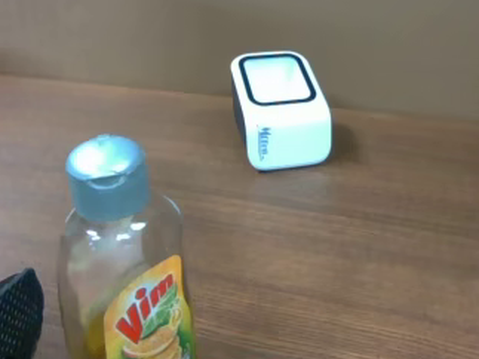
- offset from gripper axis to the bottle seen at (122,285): left: 6cm / down: 7cm
